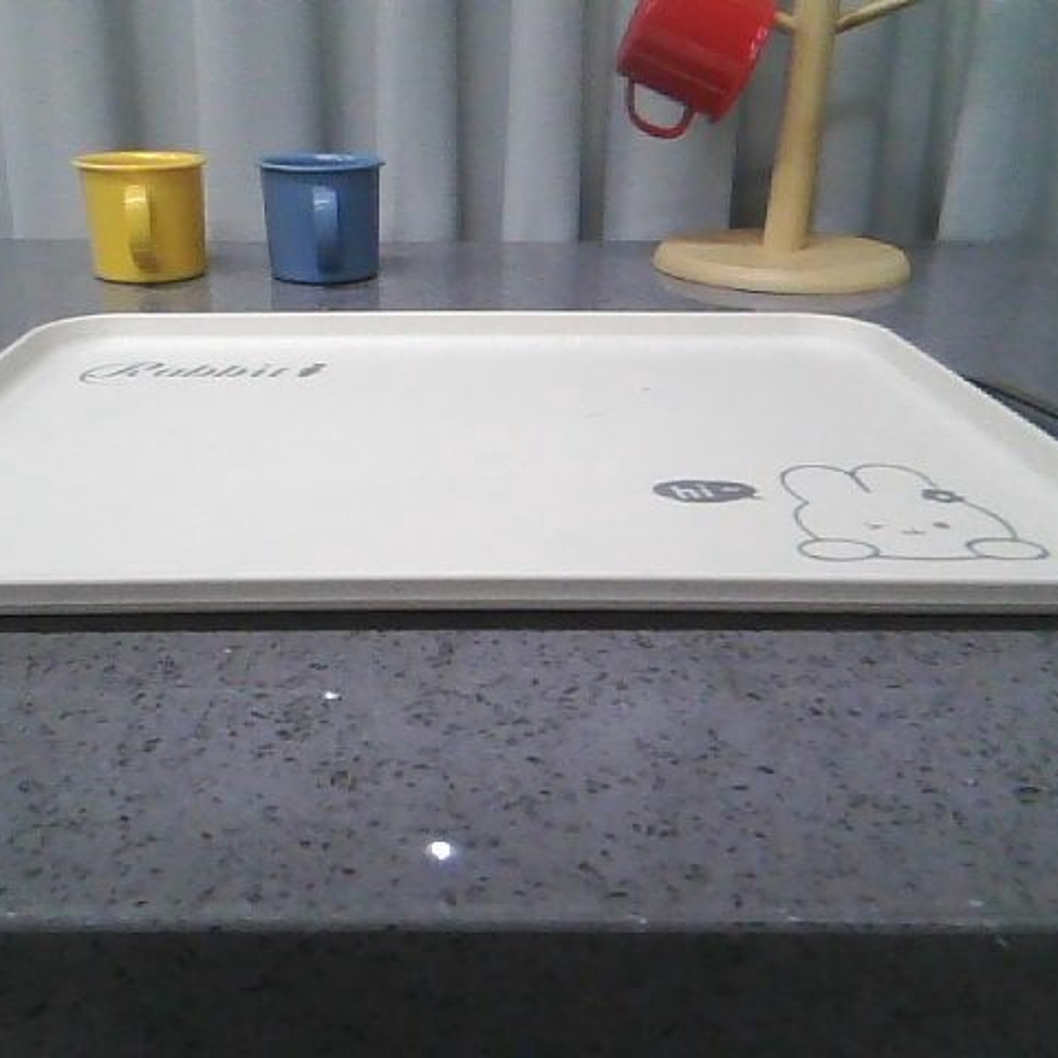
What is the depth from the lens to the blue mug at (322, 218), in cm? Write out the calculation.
Opposite edges: (267, 218), (378, 218)
Actual size ≈ 6.4 cm
Size in the image = 378 − 267 = 111 px
Focal length ≈ 1080 px
Distance from the camera = focal length × actual size / size in the image = 1080 × 6.4 / 111 = 62.3 cm
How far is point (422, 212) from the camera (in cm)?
76.4
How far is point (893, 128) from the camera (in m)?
0.79
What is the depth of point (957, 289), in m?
0.78
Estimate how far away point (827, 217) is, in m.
0.77
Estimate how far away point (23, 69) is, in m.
0.72
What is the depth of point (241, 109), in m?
0.74
